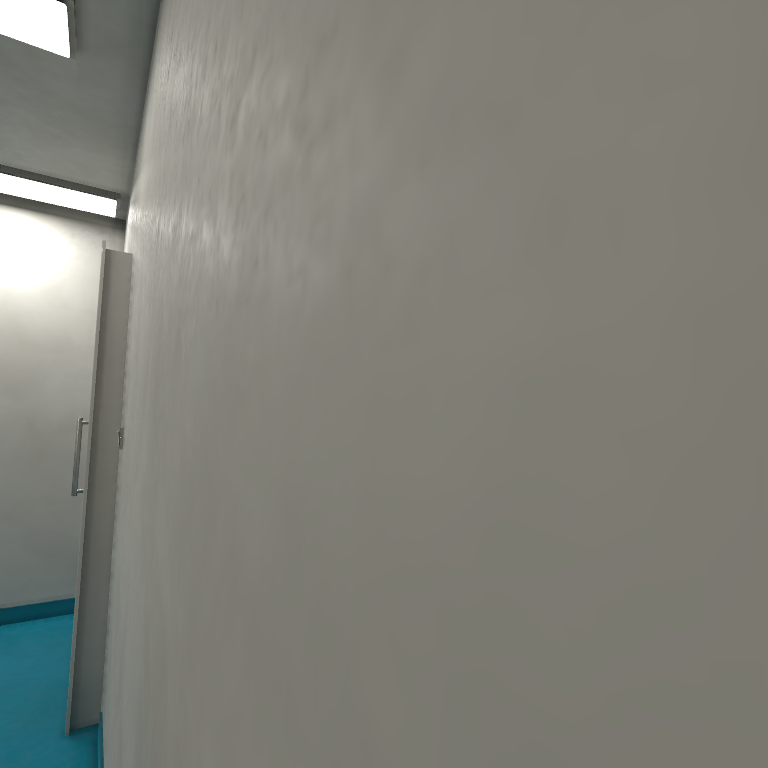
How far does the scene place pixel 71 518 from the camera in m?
3.060

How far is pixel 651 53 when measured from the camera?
10.4cm

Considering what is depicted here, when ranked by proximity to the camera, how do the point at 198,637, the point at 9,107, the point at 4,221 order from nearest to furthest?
the point at 198,637, the point at 9,107, the point at 4,221

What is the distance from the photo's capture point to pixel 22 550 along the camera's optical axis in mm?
2916

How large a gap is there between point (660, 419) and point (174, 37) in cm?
138.5

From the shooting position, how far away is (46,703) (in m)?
2.066

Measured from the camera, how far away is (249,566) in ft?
1.089

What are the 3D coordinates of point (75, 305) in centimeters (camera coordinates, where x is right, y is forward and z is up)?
(-209.4, 314.8, 53.3)

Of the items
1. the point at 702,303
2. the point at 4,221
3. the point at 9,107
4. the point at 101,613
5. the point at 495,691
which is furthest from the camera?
the point at 4,221

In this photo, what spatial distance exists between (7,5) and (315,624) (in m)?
2.277

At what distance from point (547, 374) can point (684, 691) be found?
0.072 m

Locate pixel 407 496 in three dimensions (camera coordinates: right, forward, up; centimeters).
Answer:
(0.9, 17.3, -4.2)

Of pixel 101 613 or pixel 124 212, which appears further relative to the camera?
pixel 124 212

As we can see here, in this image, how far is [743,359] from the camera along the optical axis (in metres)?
0.085

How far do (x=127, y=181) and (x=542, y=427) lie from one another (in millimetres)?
3353

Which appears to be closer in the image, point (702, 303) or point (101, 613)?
point (702, 303)

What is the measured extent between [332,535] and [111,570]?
2192 millimetres

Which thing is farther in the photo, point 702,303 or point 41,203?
point 41,203

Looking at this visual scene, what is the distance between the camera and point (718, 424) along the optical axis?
3.47 inches

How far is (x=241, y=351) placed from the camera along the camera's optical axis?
388 mm

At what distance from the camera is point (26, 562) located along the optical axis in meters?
2.923

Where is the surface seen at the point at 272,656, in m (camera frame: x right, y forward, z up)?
(-0.068, 0.281, -0.165)

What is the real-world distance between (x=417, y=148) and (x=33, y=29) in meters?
2.258
